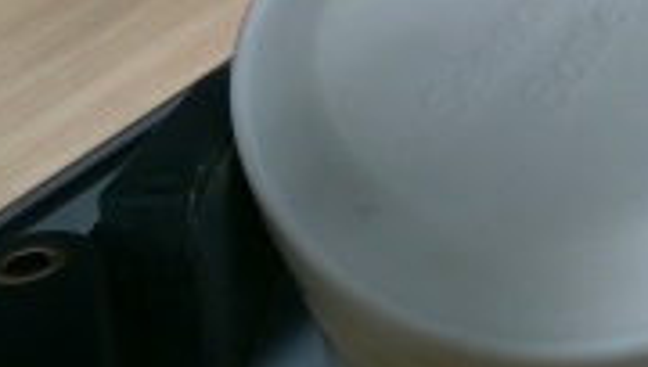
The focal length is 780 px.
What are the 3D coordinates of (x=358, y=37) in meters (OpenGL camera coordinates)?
(0.004, 0.015, -0.079)

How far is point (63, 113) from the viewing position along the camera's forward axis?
12.76 inches

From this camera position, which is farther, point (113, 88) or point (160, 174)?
point (113, 88)

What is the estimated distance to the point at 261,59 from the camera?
0.080m

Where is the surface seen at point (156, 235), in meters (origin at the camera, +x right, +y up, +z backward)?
(-0.015, -0.005, -0.078)

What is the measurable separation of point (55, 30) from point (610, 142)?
31.2cm

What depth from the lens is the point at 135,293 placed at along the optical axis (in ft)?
0.266

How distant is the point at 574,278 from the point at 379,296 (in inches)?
0.66

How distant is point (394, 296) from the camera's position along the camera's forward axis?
0.068 metres

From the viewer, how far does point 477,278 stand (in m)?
0.067

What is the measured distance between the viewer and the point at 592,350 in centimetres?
6.4

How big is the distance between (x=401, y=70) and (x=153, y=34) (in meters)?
0.274

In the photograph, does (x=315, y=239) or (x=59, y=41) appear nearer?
(x=315, y=239)

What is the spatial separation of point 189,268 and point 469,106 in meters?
0.031

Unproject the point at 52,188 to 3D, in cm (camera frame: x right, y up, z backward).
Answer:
(-9.8, -0.1, -30.9)

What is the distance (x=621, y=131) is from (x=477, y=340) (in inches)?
0.93

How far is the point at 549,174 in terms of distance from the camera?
69mm

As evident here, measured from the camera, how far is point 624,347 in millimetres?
64

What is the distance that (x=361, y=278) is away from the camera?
6.9 cm

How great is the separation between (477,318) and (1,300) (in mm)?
40

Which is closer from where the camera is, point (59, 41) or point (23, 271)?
point (23, 271)
